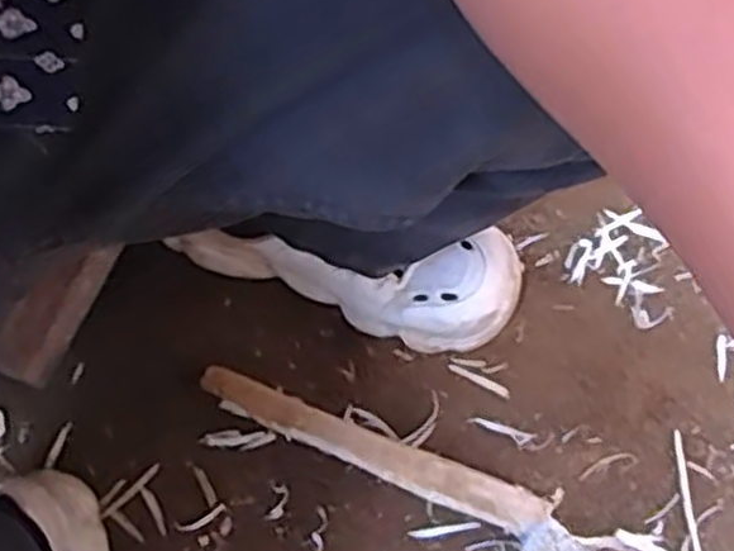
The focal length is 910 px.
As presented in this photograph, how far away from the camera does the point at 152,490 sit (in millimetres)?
669

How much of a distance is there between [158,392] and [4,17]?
41.2 centimetres

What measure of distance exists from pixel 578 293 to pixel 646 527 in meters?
0.17

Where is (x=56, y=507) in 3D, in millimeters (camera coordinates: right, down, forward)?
(-206, 155, 622)

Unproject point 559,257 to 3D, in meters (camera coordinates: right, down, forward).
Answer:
(0.139, -0.012, 0.649)

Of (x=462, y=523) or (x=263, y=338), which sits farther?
(x=263, y=338)

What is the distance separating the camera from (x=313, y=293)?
0.69 m

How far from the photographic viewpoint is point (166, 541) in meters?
0.65

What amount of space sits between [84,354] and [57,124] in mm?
425

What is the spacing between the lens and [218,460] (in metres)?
0.67

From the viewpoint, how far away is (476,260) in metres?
0.61

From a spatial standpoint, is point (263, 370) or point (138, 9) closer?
point (138, 9)

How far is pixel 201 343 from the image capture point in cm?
70.1

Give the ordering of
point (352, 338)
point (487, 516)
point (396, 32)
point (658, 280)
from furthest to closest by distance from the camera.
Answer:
point (352, 338) → point (658, 280) → point (487, 516) → point (396, 32)

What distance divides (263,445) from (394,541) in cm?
12.6

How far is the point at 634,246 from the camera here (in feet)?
2.06

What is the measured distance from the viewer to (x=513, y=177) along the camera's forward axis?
38.6 centimetres

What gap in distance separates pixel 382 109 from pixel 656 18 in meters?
0.12

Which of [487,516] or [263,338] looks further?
[263,338]

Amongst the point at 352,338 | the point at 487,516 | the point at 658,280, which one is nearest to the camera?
the point at 487,516

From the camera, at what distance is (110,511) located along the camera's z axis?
26.24 inches

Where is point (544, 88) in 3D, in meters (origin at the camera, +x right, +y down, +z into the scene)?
(0.052, -0.054, 0.269)

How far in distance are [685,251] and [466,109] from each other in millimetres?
100
